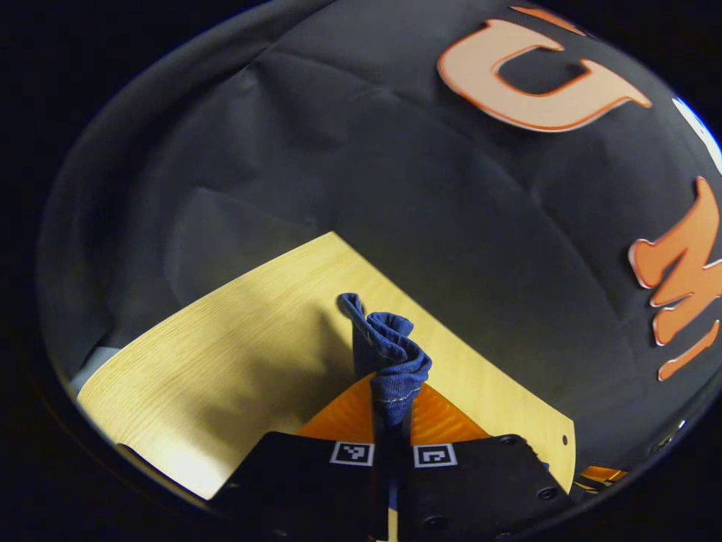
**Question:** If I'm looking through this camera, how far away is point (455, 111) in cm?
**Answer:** 26.7

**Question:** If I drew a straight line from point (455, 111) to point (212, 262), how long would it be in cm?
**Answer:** 56.7

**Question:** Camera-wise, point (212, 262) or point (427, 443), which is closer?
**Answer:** point (427, 443)

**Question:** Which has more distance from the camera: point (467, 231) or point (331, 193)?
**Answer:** point (331, 193)

